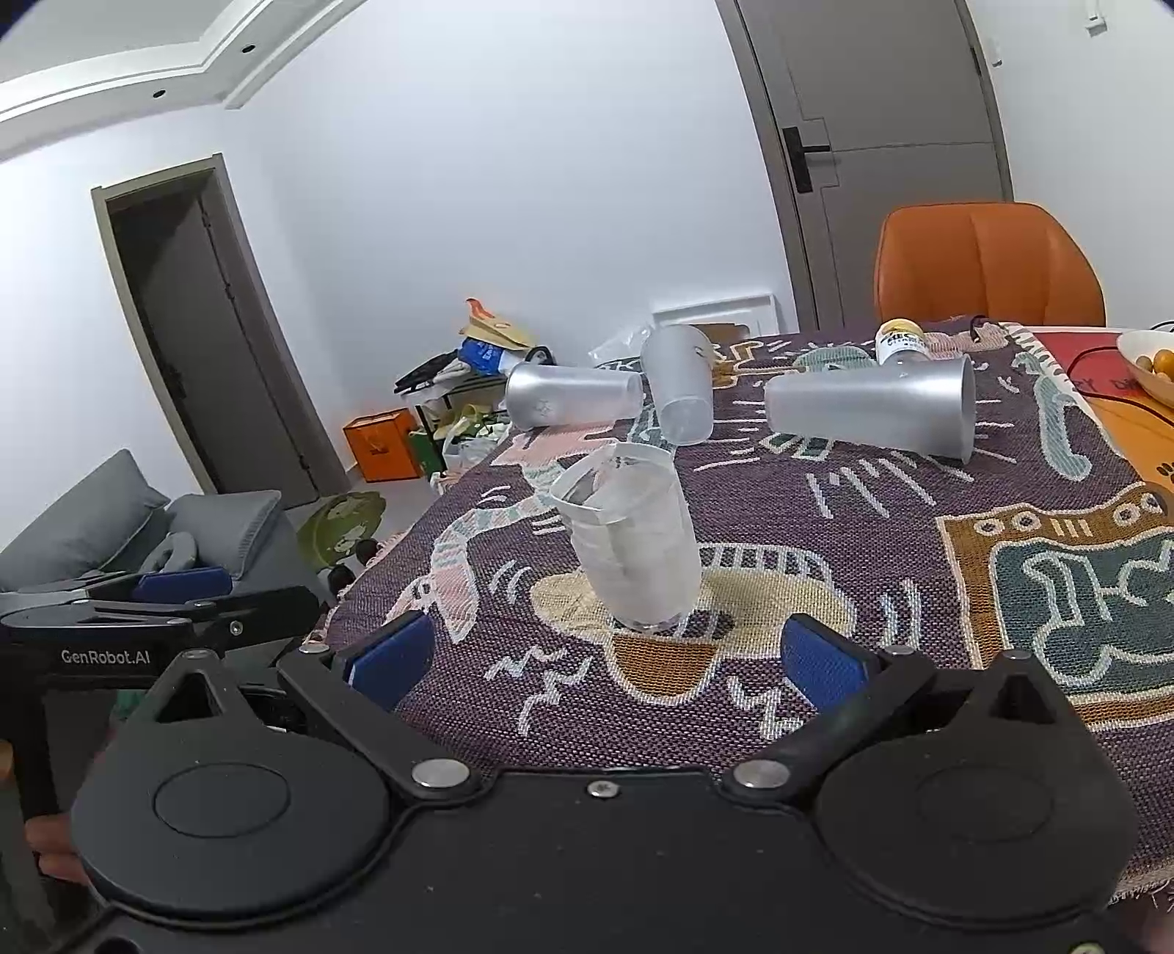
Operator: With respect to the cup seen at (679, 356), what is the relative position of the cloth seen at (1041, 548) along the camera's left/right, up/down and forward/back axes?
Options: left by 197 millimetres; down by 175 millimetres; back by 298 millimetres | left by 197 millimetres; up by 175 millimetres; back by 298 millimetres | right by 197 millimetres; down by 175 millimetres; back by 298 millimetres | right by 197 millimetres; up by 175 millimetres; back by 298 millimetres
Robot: right by 197 millimetres; down by 175 millimetres; back by 298 millimetres
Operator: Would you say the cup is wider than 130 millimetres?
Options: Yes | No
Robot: No
